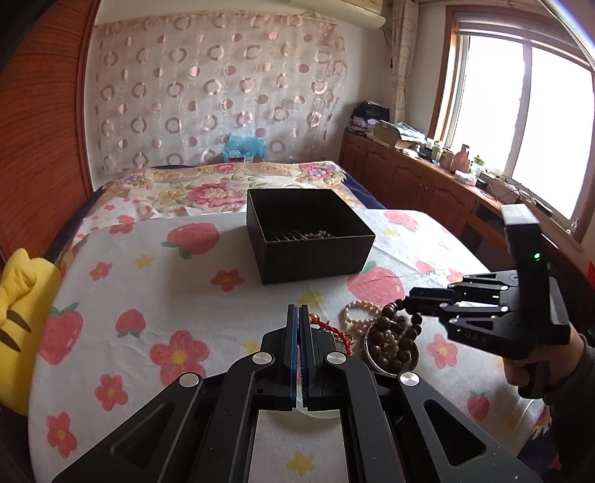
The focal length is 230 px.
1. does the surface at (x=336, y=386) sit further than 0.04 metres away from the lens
Yes
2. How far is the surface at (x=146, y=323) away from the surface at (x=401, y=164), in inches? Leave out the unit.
70.7
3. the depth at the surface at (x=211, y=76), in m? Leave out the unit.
1.488
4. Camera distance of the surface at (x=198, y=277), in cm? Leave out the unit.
24.4
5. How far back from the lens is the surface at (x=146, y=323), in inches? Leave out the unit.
7.1
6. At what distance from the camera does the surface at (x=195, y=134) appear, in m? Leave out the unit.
1.738
